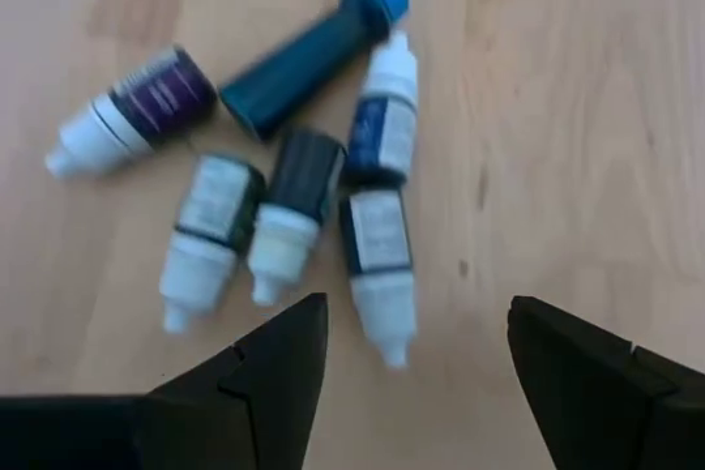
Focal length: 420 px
To line up with the teal tube near (x=308, y=55), the gripper must shift left.
